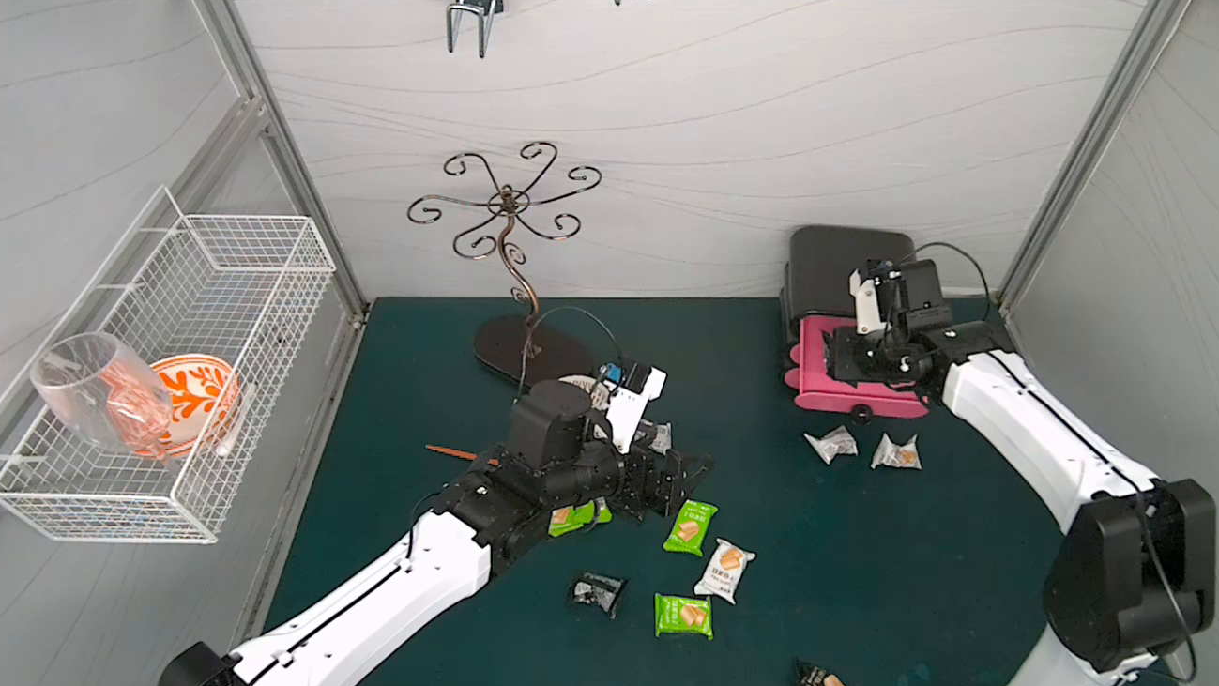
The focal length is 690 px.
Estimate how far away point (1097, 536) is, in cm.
46.7
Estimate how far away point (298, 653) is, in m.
0.444
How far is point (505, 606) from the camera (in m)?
0.881
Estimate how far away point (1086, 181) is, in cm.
105.9
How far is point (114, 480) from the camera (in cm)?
64.8
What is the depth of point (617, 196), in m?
1.121
